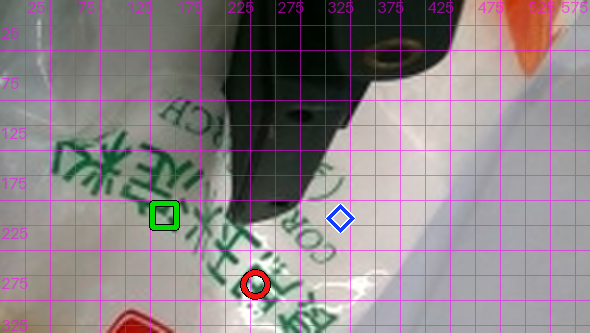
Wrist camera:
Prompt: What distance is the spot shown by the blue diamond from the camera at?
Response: About 10.5 centimeters.

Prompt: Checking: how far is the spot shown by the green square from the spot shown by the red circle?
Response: About 2.0 centimeters.

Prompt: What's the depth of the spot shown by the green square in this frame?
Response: About 8.8 centimeters.

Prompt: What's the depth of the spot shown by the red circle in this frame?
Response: About 10.1 centimeters.

